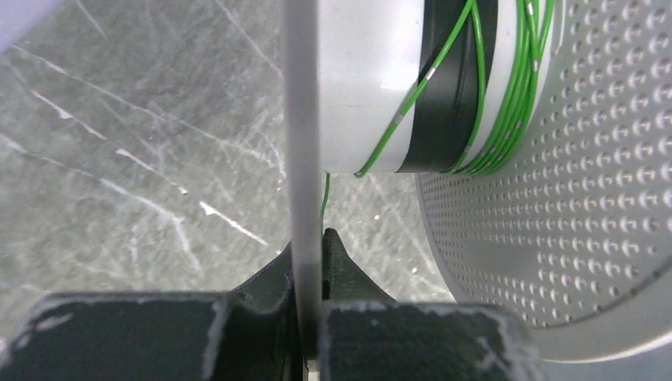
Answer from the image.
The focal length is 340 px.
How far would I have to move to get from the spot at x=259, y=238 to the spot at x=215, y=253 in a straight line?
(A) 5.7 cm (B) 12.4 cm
(A) 5.7 cm
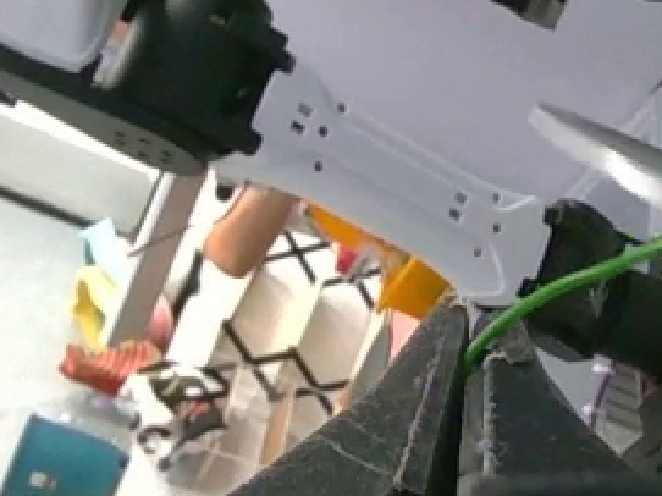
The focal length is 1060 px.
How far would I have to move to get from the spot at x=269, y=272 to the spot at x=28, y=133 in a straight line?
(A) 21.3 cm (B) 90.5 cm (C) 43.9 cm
(B) 90.5 cm
